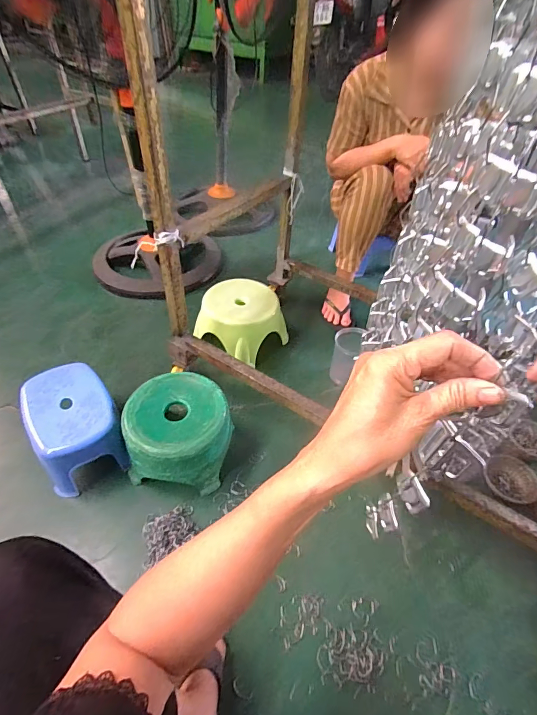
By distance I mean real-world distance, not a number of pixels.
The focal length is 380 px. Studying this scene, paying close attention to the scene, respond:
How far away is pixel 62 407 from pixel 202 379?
0.291 m

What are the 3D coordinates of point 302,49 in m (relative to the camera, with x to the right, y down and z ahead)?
(0.076, -0.697, 0.854)

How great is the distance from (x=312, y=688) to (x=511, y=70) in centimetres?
80.2

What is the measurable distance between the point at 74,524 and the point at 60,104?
88.95 inches

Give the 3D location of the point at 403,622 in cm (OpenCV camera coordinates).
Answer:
(23.9, 47.0, 67.0)

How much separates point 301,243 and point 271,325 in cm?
65.9

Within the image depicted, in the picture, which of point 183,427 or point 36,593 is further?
point 183,427

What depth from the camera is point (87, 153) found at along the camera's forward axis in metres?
2.218

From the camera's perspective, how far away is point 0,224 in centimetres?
169.5

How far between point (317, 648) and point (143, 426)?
0.493 m

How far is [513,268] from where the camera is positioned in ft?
1.053

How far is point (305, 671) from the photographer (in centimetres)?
61.2

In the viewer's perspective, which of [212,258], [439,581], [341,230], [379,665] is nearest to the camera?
[379,665]

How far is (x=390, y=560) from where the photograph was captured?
2.449 ft

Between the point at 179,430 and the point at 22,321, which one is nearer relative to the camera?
the point at 179,430

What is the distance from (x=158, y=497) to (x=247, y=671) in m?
0.364

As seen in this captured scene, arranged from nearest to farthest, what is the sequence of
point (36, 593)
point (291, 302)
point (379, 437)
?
point (379, 437)
point (36, 593)
point (291, 302)

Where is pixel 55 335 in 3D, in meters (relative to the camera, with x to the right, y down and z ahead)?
(-0.660, -0.068, 1.176)

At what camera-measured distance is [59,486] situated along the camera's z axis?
777mm

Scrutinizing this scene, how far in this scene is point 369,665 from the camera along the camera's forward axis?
621mm

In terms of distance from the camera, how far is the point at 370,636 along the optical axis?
650 millimetres

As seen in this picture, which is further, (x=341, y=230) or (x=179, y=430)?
(x=341, y=230)

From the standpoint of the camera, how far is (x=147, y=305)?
131.1cm
